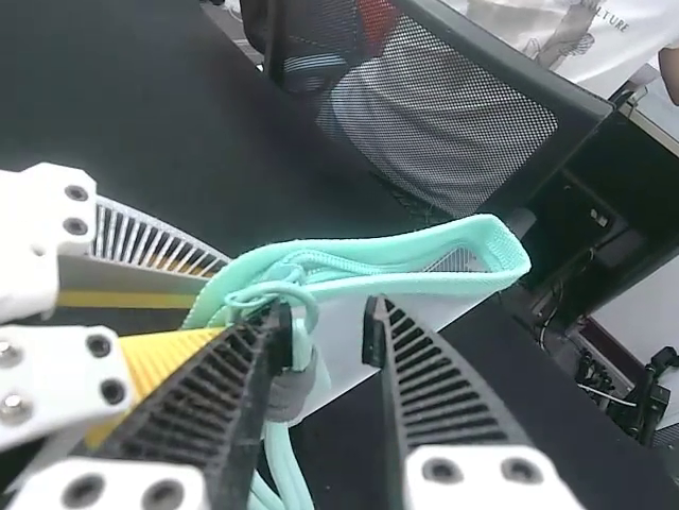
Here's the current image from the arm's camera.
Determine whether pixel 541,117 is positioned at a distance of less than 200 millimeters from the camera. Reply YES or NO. NO
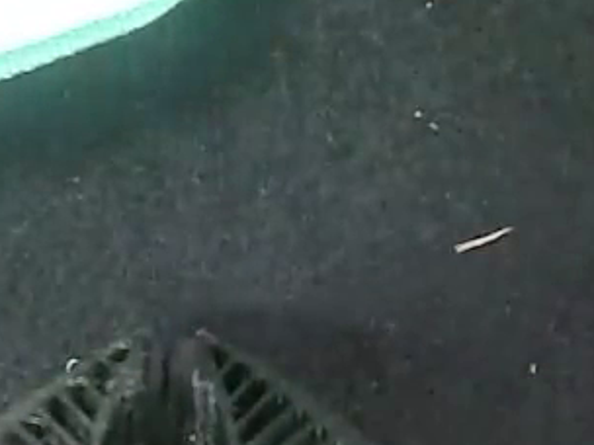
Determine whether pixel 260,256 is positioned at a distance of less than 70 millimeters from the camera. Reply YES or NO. NO
